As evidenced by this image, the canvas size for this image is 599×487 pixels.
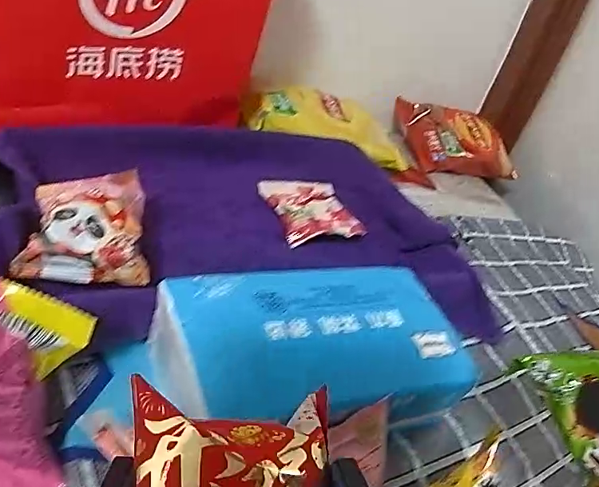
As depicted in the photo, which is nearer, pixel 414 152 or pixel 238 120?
pixel 238 120

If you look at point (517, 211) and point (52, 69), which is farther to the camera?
point (517, 211)

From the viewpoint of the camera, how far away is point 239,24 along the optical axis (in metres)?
0.390

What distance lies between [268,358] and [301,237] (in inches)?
6.81

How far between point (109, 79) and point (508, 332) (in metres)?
0.386

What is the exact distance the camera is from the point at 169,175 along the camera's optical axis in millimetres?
400

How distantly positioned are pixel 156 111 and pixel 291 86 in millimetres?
183

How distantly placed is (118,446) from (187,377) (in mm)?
41

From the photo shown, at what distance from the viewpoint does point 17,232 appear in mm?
256

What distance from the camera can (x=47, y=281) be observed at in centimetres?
25.4

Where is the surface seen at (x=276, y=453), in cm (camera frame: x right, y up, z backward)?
(-0.4, -4.5, -10.0)

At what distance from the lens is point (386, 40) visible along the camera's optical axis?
0.596 m

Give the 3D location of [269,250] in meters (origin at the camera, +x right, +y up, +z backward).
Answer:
(-0.022, -0.005, -0.359)

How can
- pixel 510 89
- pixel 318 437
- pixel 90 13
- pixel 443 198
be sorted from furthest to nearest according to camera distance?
pixel 510 89 → pixel 443 198 → pixel 90 13 → pixel 318 437

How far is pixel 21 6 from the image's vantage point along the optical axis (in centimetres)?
30.0

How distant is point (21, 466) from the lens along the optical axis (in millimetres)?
166

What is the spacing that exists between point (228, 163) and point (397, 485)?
0.303m

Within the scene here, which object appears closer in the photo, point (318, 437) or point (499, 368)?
point (318, 437)

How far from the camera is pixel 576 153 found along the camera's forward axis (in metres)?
0.649

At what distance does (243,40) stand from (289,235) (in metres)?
0.178

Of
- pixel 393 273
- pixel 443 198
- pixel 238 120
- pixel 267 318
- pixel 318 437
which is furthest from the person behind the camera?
pixel 443 198

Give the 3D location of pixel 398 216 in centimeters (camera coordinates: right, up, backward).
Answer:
(8.4, 2.5, -41.8)

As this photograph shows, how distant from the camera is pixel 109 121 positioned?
15.52 inches
